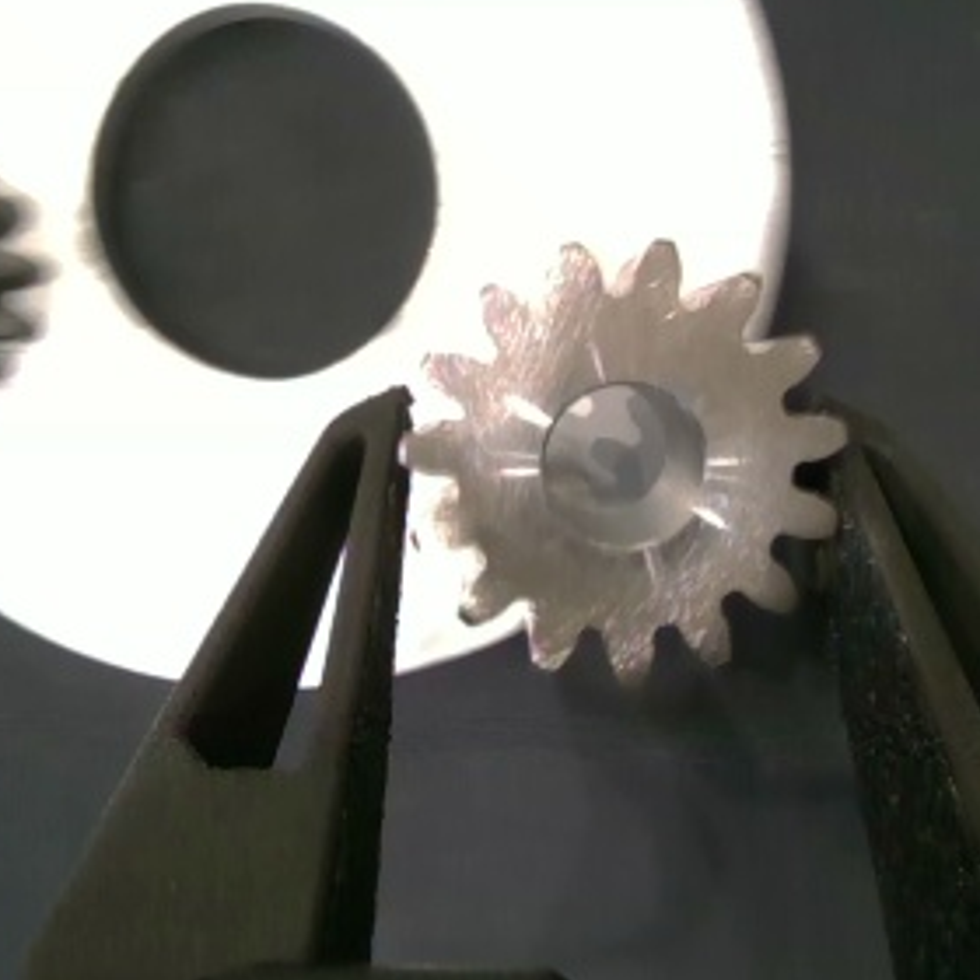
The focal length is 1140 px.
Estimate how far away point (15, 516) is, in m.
0.160
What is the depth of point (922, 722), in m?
0.085
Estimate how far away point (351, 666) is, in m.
0.085
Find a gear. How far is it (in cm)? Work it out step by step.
Pixel: (621, 453)
Edge pixels: (561, 265), (704, 660)
Size in the image = √((704 - 561)² + (660 - 265)²) = 420 px
True size ≈ 4.0 cm
Distance = focal length · true size / size in the image = 1140 · 4.0 / 420 = 10.9 cm
